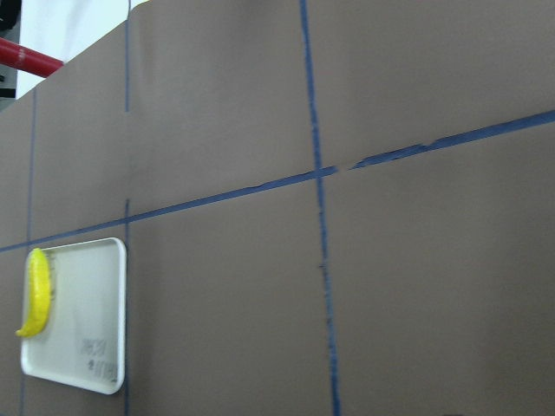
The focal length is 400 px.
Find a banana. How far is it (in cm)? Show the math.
Pixel: (39, 269)
Endpoints: (30, 336), (44, 254)
Apparent size = sqrt((44 - 30)^2 + (336 - 254)^2) = 83 px
Physical size: about 17.3 cm
Depth = focal length * physical size / apparent size = 400 * 17.3 / 83 = 83.4 cm
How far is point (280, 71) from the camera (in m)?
0.541
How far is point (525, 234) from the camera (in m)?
0.355
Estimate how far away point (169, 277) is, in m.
0.634
